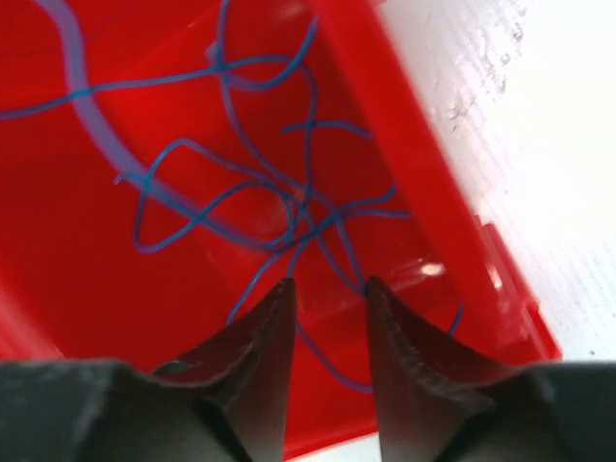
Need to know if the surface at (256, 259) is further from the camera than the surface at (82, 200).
yes

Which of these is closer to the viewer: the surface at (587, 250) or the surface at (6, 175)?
the surface at (6, 175)

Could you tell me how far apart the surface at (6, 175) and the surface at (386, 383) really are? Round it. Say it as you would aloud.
twelve centimetres

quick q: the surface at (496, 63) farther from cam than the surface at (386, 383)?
yes

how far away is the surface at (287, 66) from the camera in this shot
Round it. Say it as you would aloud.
fifteen centimetres

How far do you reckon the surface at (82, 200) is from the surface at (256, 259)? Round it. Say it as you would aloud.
seven centimetres

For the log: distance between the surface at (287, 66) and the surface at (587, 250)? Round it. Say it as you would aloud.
thirteen centimetres

